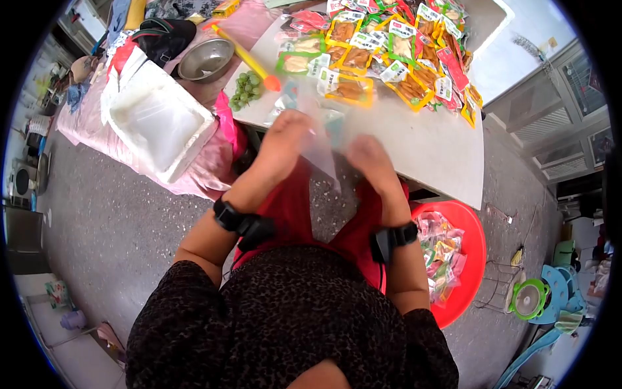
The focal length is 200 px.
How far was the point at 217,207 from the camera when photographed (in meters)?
0.273

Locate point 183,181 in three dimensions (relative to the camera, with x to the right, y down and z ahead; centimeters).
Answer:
(-34.6, -3.4, 46.8)

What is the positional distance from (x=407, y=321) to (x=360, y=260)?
22.4cm

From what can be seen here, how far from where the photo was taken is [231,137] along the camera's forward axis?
45.9 cm

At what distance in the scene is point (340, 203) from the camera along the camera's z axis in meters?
0.902

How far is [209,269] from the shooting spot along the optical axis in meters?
0.268

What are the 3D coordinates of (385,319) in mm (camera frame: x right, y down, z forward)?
(98, 164, 215)

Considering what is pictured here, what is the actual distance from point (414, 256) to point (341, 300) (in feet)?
0.563

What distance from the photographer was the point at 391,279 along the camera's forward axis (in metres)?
0.327

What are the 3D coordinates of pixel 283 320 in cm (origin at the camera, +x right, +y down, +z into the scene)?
(-3.0, 13.5, 18.6)

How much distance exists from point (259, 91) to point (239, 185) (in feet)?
0.953

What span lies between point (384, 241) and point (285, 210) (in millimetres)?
228

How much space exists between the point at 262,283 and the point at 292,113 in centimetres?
22.6

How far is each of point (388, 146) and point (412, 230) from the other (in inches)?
8.67

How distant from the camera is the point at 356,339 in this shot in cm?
18.3

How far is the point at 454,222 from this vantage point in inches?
35.70

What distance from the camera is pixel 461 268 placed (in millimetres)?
822

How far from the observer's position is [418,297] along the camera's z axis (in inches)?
11.75
